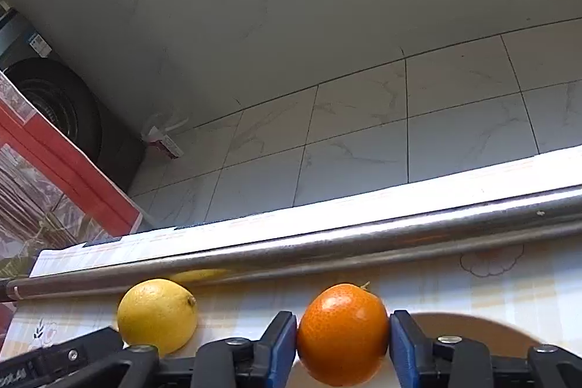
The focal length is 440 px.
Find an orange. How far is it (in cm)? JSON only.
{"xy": [341, 334], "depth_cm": 12.5}
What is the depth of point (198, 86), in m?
1.401
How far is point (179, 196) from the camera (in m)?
1.337
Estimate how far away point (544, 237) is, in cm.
22.0
